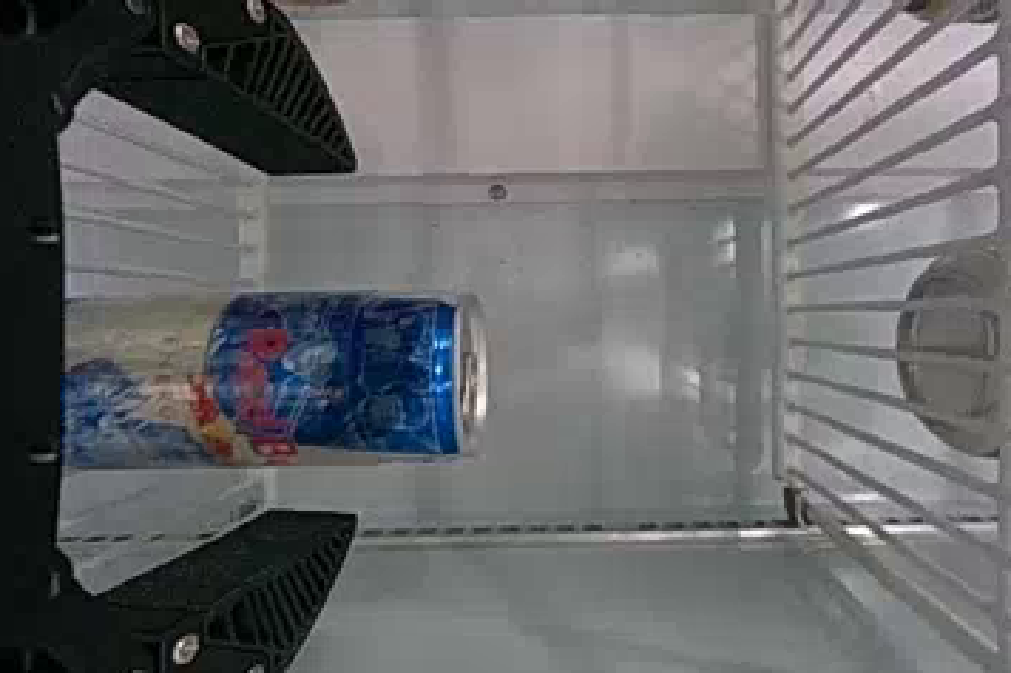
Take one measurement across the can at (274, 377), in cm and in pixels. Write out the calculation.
Actual size ≈ 4.9 cm
Edges: (273, 293), (276, 463)
Size in the image = √((276 - 273)² + (463 - 293)²) = 170 px
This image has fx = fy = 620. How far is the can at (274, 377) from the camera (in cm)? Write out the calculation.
Distance = focal length · actual size / size in the image = 620 · 4.9 / 170 = 17.9 cm
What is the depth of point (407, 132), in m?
0.33
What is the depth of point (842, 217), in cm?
32.7
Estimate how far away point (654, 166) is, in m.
0.33
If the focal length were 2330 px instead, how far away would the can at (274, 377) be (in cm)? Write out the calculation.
Distance = focal length · actual size / size in the image = 2330 · 4.9 / 170 = 67.2 cm
